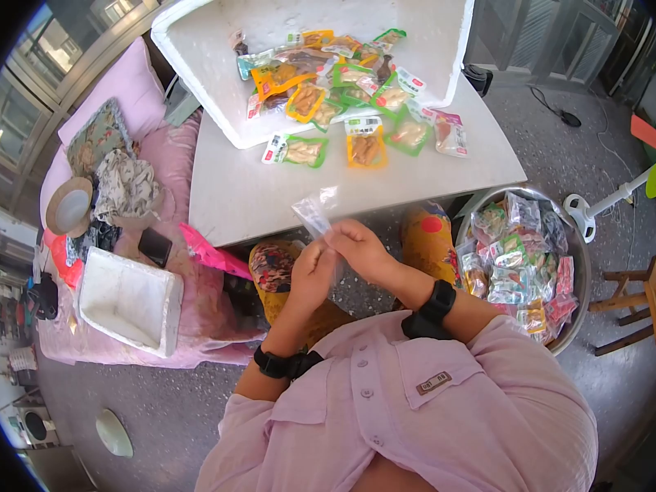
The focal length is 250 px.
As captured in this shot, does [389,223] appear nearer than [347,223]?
No

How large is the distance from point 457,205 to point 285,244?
0.519 meters

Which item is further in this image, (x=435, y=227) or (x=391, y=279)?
(x=435, y=227)

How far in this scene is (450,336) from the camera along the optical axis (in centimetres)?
30.7

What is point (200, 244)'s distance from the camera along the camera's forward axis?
0.507 m

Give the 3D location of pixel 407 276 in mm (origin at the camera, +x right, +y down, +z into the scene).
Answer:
(103, 40, 313)

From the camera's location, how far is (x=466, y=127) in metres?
0.475

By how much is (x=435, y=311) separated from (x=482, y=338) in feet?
0.260

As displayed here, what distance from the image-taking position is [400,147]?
48.0 cm

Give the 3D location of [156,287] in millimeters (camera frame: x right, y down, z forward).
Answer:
(-449, 107, 537)

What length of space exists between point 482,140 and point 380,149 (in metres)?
0.248

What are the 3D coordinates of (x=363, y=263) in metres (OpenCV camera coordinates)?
(0.046, 0.023, 0.319)

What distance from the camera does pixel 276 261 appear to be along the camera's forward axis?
493mm

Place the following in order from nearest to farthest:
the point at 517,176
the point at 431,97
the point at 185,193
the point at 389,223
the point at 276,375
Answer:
the point at 276,375
the point at 517,176
the point at 431,97
the point at 185,193
the point at 389,223

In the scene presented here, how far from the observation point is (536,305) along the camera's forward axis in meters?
0.638

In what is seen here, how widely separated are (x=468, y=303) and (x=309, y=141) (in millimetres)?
444

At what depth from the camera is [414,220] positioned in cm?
48.5

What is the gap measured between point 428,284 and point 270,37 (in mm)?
731

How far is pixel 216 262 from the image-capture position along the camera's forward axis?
0.511 meters

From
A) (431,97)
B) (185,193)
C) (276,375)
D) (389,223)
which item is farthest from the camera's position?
(389,223)

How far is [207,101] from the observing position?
1.249 ft

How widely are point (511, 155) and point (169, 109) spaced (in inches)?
42.71

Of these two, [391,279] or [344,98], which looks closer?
[391,279]
